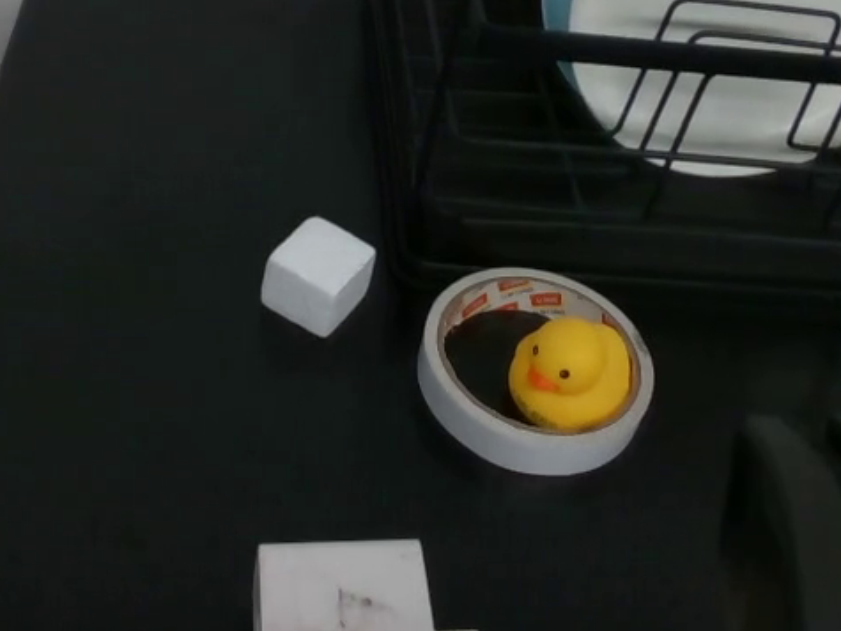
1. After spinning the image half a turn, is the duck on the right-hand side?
No.
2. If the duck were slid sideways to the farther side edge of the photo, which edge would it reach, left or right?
Left.
